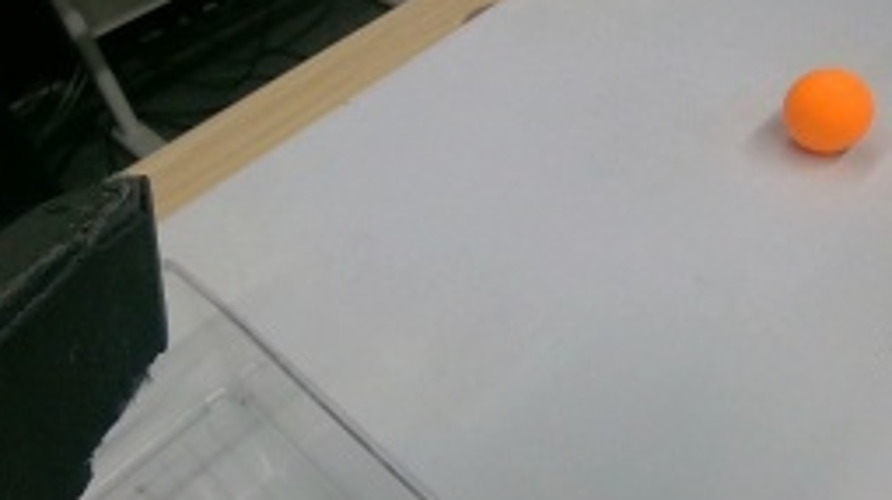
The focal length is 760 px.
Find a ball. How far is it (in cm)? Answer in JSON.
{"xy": [830, 106], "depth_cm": 35.2}
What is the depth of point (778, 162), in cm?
37.7
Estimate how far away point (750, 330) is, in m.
0.306
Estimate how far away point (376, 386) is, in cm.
31.3
